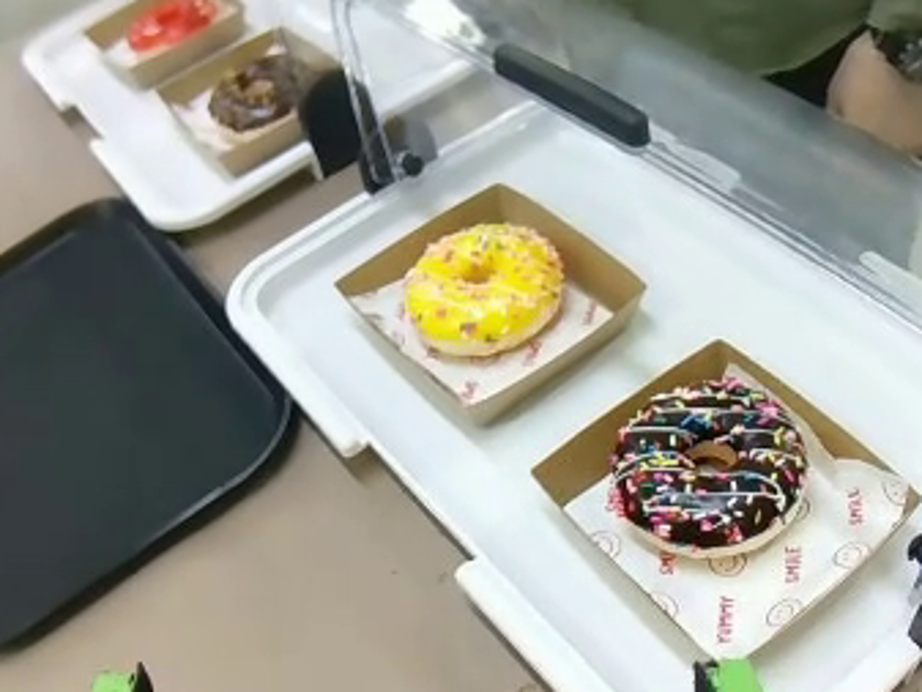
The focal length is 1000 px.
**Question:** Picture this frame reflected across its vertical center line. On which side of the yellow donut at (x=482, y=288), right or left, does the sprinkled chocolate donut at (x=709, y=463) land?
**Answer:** left

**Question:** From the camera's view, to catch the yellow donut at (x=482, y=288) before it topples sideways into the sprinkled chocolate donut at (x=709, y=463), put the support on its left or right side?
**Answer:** right

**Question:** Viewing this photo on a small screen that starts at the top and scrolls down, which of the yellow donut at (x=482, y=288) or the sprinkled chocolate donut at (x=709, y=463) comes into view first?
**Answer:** the yellow donut

